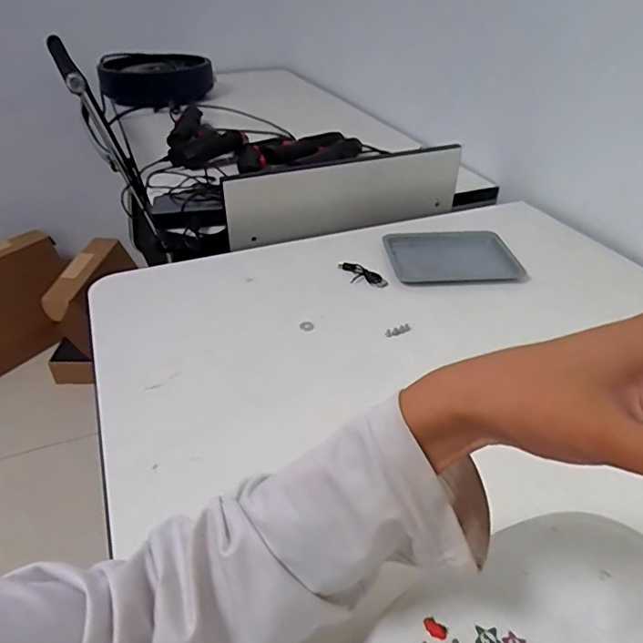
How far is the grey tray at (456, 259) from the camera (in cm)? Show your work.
Edge pixels: (389, 259), (515, 256)
Real size ≈ 17.4 cm
Size in pixels = √((515 − 389)² + (259 − 256)²) = 126 px
Focal length ≈ 530 px
Distance from the camera = focal length × real size / size in pixels = 530 × 17.4 / 126 = 73.2 cm
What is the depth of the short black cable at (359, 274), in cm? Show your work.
Edge pixels: (338, 264), (387, 285)
Real size ≈ 7.0 cm
Size in pixels = √((387 − 338)² + (285 − 264)²) = 53 px
Distance from the camera = focal length × real size / size in pixels = 530 × 7.0 / 53 = 70.0 cm
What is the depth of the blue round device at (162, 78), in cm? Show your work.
Edge pixels: (98, 81), (214, 81)
Real size ≈ 31.6 cm
Size in pixels = 214 − 98 = 116 px
Distance from the camera = focal length × real size / size in pixels = 530 × 31.6 / 116 = 144.4 cm
